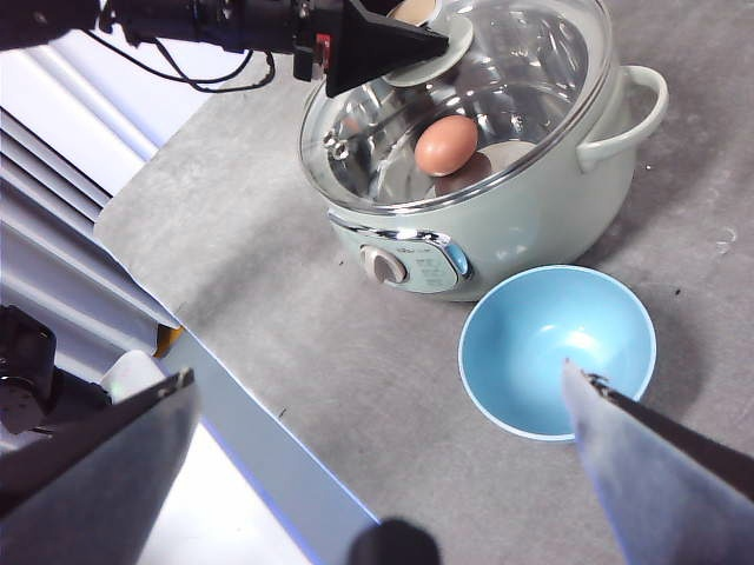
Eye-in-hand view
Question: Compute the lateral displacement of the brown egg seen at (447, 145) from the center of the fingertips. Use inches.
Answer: right by 2.0 inches

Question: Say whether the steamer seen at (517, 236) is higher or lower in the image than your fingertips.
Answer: higher

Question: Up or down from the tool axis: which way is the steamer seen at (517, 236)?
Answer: down

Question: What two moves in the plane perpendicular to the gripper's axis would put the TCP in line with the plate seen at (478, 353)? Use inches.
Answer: right by 2.6 inches, down by 4.4 inches

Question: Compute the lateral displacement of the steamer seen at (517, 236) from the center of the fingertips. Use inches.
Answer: right by 3.5 inches

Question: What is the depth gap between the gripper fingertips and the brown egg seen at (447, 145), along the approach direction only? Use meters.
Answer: 0.332 meters

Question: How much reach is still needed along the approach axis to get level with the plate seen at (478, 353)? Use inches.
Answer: 8.6 inches

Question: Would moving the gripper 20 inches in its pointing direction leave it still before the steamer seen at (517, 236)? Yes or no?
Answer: no

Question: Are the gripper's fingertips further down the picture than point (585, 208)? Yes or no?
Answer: yes

